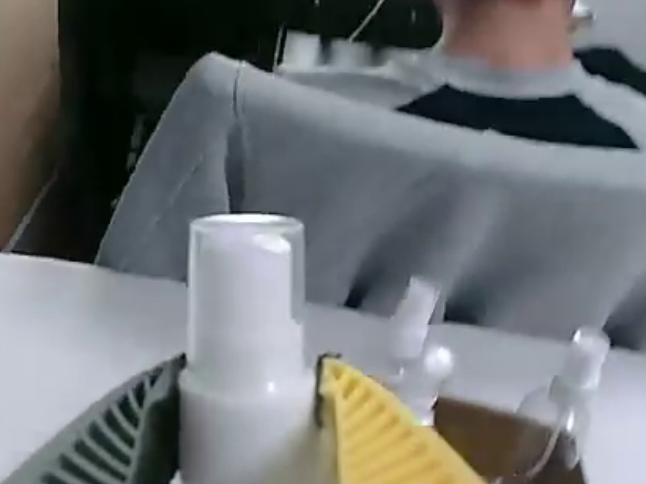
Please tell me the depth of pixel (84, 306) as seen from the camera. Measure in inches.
22.1 in.

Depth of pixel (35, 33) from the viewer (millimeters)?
1245 mm.

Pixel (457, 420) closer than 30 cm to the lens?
No.

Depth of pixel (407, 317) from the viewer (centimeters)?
40.3 cm.

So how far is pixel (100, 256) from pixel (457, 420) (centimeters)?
33.4 cm.

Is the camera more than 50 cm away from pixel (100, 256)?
Yes.

